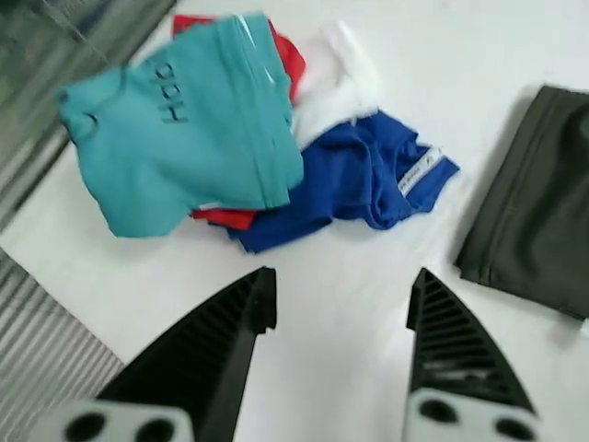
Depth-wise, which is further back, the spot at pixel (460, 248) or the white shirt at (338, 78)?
the white shirt at (338, 78)
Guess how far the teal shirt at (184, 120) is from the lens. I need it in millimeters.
about 306 mm
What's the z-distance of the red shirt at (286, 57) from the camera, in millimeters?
about 359 mm
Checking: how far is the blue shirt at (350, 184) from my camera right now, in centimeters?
about 31.6 cm
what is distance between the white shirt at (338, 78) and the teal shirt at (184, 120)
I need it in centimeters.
about 13.5 cm
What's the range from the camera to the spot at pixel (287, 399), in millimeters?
about 307 mm
